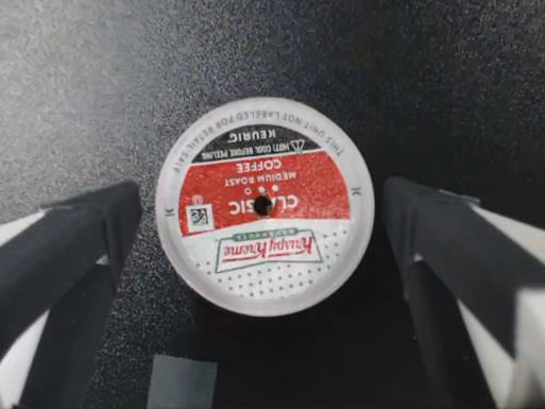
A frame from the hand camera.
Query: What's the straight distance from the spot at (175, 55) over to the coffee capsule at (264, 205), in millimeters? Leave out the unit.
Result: 64
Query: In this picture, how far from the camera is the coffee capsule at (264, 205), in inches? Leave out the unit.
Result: 6.3
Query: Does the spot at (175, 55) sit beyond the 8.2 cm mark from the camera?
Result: yes
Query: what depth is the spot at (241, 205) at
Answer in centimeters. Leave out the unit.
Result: 15.9
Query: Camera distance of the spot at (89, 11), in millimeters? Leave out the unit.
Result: 197
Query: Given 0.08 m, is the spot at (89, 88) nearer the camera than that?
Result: no
